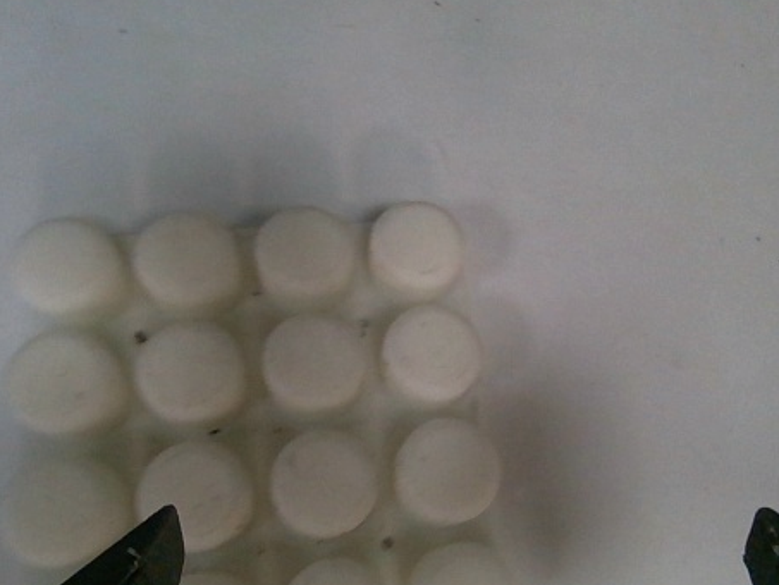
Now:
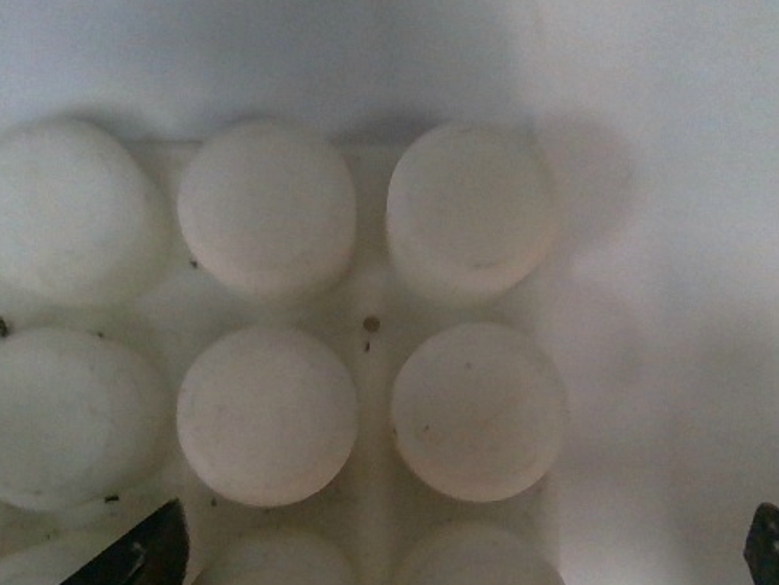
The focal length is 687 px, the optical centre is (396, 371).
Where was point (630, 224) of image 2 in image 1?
[512, 259]
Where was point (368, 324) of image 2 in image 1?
[362, 323]
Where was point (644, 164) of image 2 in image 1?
[515, 225]
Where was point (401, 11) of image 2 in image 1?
[364, 150]
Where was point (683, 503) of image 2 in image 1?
[564, 417]
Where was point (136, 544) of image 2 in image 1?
on the gripper
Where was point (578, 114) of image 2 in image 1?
[474, 200]
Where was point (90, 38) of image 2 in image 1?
[178, 175]
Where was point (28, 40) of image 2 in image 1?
[141, 178]
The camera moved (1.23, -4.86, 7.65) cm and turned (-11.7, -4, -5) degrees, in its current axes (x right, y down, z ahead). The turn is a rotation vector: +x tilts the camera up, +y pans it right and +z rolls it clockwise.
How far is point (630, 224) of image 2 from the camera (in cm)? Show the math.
Match in image 1: (512, 259)
Lens distortion: small
Corrected for the turn = (512, 259) rotated by (11.7, 4, 5) degrees = (587, 119)
Parallax in y = 119 - 224 = -105 px
Pixels from centre = 119 - 371 = -252 px
Depth = (focal length · move down - pixels from centre · move ahead) / parallax = (687 · (-4.86) - (-252) · 7.65) / (-105) = (-3338.82 - (-1927.8)) / (-105) = -1411.02 / (-105) = 13.4 cm
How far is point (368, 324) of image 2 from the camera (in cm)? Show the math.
Match in image 1: (362, 323)
Lens distortion: small
Corrected for the turn = (362, 323) rotated by (11.7, 4, 5) degrees = (420, 177)
Parallax in y = 177 - 324 = -147 px
Pixels from centre = 177 - 371 = -194 px
Depth = (focal length · move down - pixels from centre · move ahead) / parallax = (687 · (-4.86) - (-194) · 7.65) / (-147) = (-3338.82 - (-1484.1)) / (-147) = -1854.72 / (-147) = 12.6 cm
